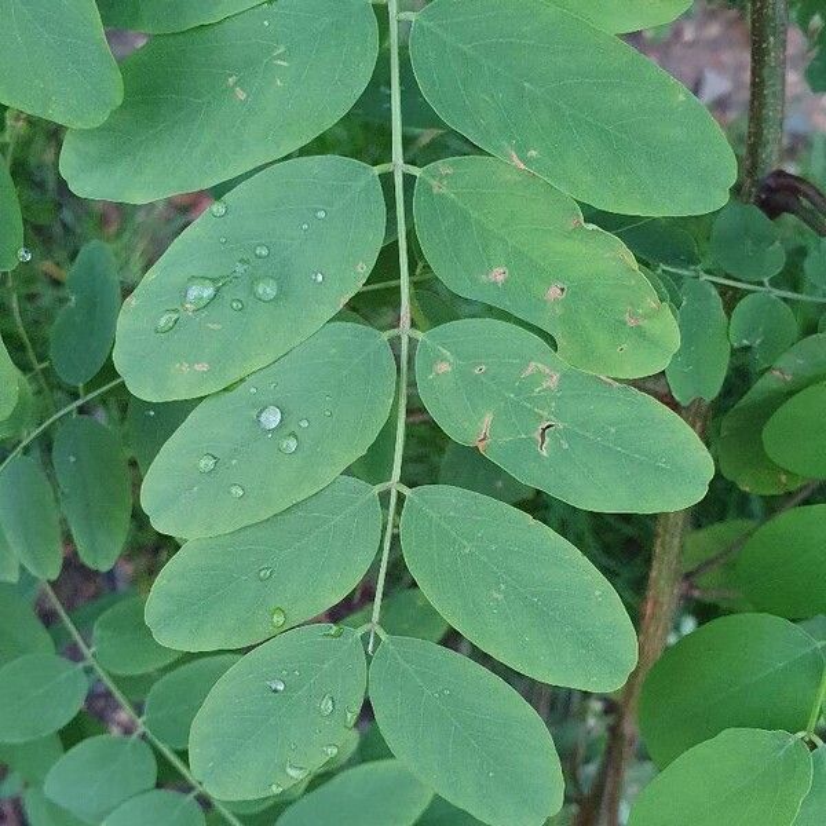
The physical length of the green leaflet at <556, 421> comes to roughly 44 mm.
